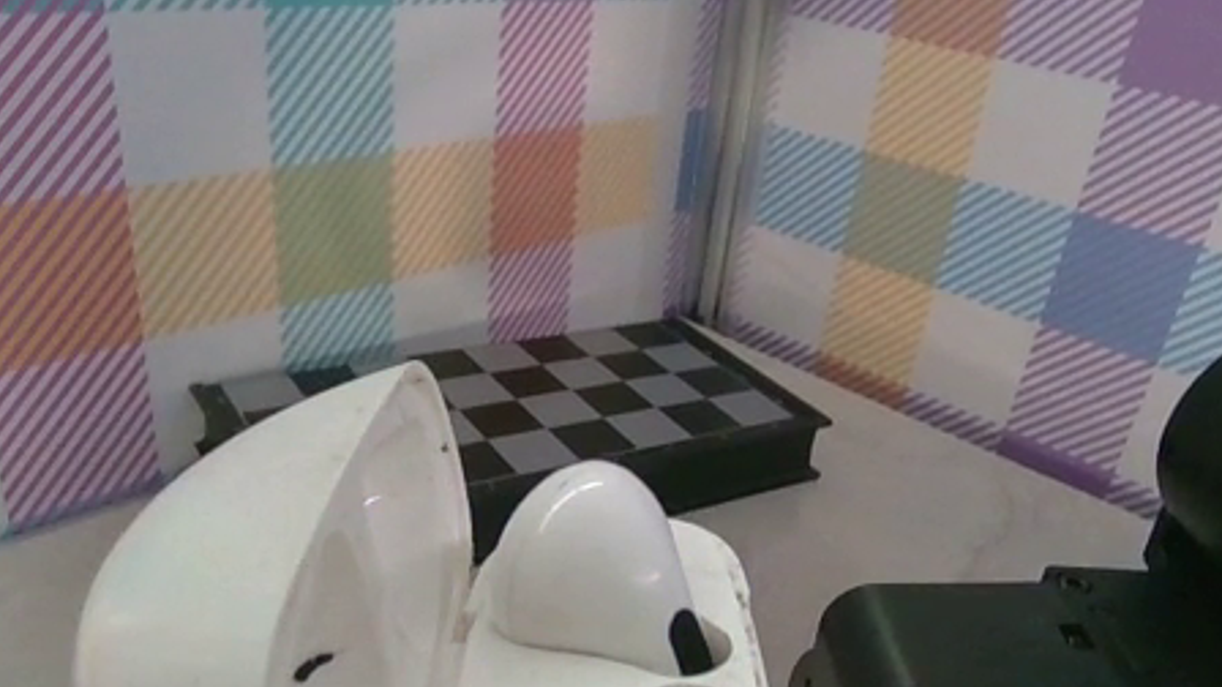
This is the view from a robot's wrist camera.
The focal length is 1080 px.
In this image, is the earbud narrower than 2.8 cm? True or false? True.
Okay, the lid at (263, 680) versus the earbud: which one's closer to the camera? The lid is nearer the lens.
